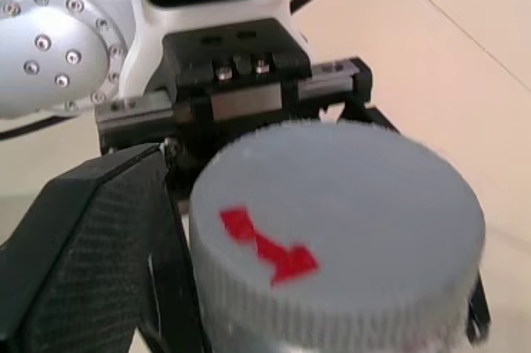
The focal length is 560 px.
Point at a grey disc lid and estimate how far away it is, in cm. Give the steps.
Position in the image: (387, 220)
Edge pixels: (191, 237), (483, 237)
Size in the image = 483 - 191 = 292 px
Real size ≈ 4.5 cm
Distance = focal length * real size / size in the image = 560 * 4.5 / 292 = 8.6 cm
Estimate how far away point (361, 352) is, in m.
0.08
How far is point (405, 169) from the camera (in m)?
0.10
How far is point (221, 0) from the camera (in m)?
0.15
